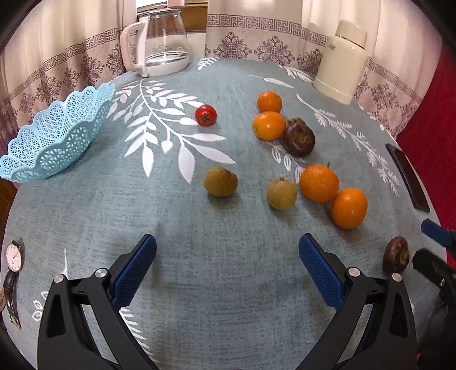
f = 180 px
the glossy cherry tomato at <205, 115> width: 2.7 centimetres.
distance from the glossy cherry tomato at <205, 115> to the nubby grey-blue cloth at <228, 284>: 18.5 centimetres.
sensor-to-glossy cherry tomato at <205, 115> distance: 20.3 centimetres.
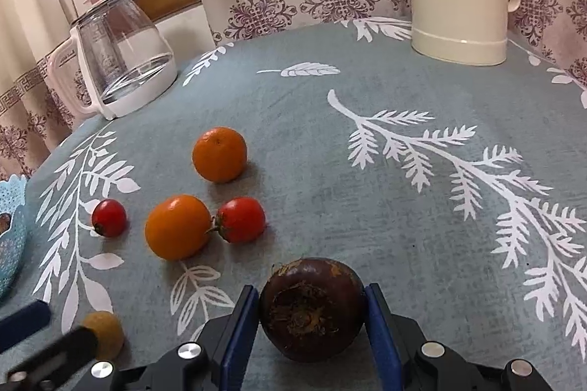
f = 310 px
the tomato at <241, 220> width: 2.9 centimetres.
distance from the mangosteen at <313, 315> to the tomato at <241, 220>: 7.5 centimetres.
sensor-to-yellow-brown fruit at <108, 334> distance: 12.9 centimetres.
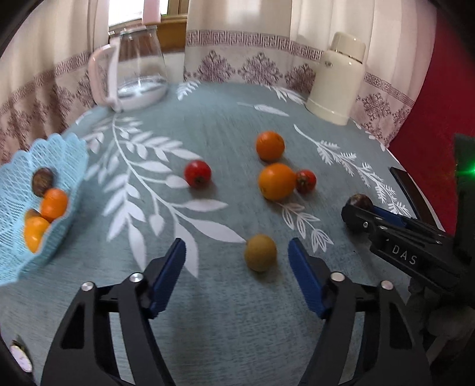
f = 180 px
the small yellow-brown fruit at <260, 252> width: 2.5 centimetres.
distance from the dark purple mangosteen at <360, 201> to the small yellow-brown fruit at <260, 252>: 12.3 centimetres.
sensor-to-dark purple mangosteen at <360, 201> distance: 16.1 centimetres.
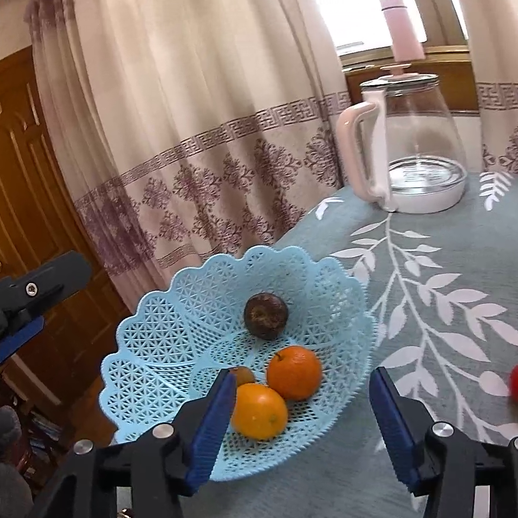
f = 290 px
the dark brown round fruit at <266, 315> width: 4.1 centimetres.
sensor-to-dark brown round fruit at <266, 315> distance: 24.8 centimetres.
